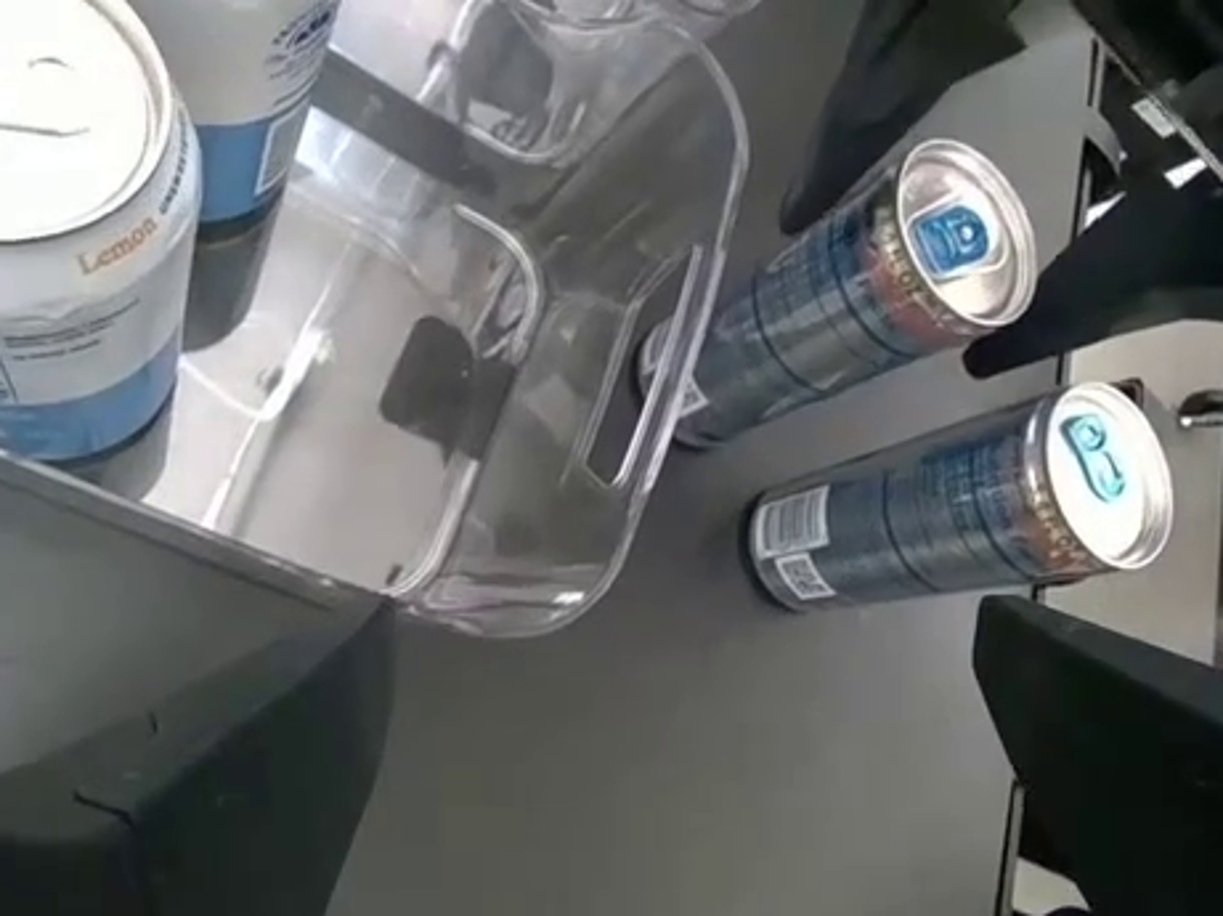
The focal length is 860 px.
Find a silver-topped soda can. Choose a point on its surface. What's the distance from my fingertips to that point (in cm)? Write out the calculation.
Where the fingertips would meet: pixel (697, 636), depth ≈ 11.0 cm
Silver-topped soda can: pixel (1020, 500), depth ≈ 22.8 cm
Ahead = object depth - fingertip depth = 22.8 - 11.0 = 11.8 cm
Right of the fingertips ≈ 9.7 cm
Down from the fingertips ≈ -1.5 cm
Distance = √(ahead² + right² + down²) = √(11.8² + 9.7² + (-1.5)²) = 15.3 cm
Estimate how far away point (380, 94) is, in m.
0.30
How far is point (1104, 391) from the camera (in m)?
0.23
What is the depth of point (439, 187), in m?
0.30
